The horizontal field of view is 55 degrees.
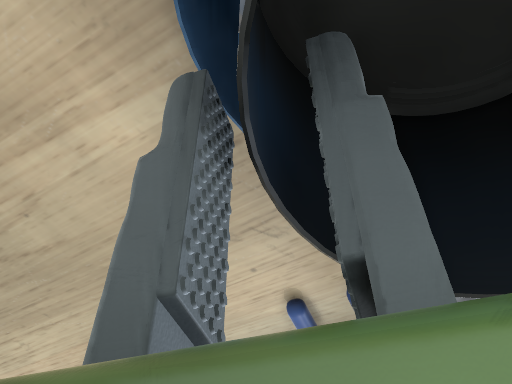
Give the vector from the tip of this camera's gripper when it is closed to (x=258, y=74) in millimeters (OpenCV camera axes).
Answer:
(-2, 4, -4)

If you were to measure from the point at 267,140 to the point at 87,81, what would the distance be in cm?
12.2

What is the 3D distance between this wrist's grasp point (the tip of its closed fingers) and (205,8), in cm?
4.4

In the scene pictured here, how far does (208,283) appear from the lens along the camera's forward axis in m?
0.091

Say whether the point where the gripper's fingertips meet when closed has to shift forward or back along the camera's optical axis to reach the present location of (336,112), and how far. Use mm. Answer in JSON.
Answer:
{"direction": "back", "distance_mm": 47}

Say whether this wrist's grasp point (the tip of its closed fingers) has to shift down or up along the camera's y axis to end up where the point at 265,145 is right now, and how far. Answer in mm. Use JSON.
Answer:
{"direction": "down", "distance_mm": 26}

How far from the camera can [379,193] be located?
0.076m

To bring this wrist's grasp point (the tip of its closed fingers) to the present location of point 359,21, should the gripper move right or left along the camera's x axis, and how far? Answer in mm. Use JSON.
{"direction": "right", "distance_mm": 37}

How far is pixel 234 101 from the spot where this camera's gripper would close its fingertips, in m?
0.045

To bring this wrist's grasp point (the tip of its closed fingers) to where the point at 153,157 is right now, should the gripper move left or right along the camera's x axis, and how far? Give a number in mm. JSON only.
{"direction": "left", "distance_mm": 24}

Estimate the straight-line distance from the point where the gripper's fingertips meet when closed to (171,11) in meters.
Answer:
0.071

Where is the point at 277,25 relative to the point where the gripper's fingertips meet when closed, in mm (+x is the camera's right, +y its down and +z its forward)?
(5, -27, 47)

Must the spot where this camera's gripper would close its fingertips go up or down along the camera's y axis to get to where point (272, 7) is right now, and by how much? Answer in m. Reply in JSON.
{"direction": "up", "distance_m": 0.032}

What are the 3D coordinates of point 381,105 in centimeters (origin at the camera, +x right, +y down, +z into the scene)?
(2.4, -1.6, 9.2)

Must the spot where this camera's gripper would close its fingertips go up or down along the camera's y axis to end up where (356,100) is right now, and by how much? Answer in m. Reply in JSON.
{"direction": "down", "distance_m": 0.019}

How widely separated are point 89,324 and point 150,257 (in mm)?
295

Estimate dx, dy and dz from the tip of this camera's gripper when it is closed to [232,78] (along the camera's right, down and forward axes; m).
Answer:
(-0.012, -0.006, 0.044)

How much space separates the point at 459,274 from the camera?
151mm

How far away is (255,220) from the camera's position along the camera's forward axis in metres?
0.274

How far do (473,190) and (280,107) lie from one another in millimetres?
80
